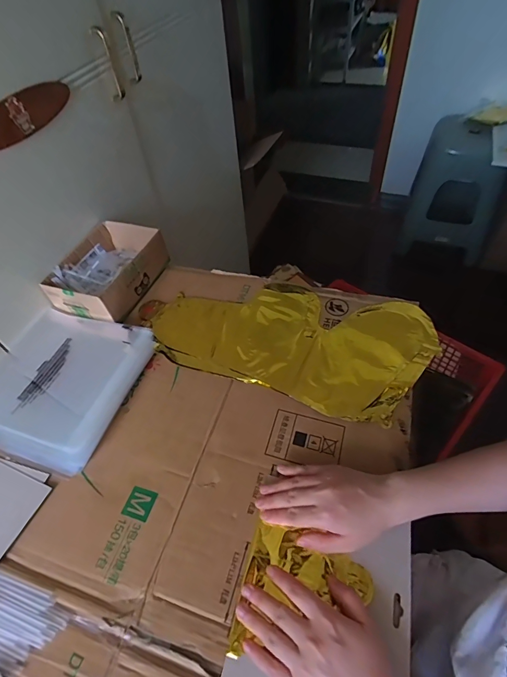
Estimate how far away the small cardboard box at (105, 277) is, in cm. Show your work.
Endpoints: (70, 314), (156, 229)
True size ≈ 21.6 cm
Size in pixels = √((156 − 70)² + (314 − 229)²) = 121 px
Focal length ≈ 370 px
Distance = focal length × true size / size in pixels = 370 × 21.6 / 121 = 66.0 cm
